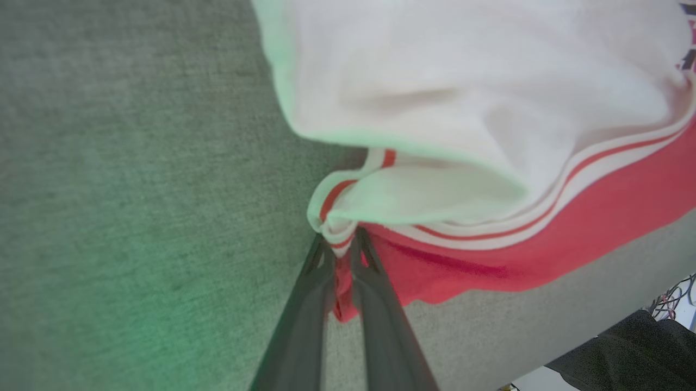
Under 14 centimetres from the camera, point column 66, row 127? yes
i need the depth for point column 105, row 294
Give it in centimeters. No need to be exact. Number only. 8
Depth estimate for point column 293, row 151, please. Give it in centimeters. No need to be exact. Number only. 8
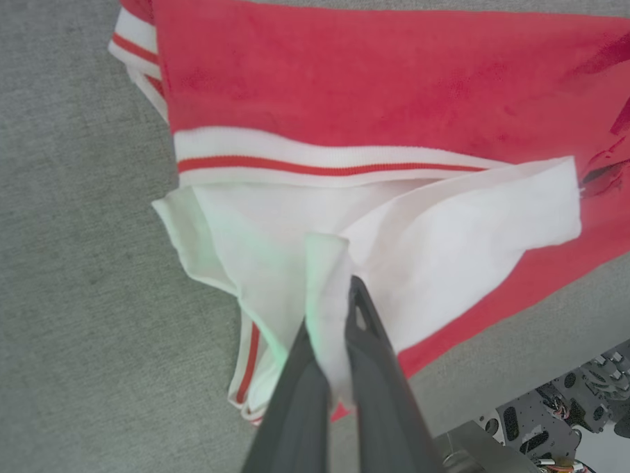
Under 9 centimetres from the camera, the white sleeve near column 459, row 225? no
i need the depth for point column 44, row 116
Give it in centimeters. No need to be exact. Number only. 14
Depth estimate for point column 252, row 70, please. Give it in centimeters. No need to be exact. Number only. 13
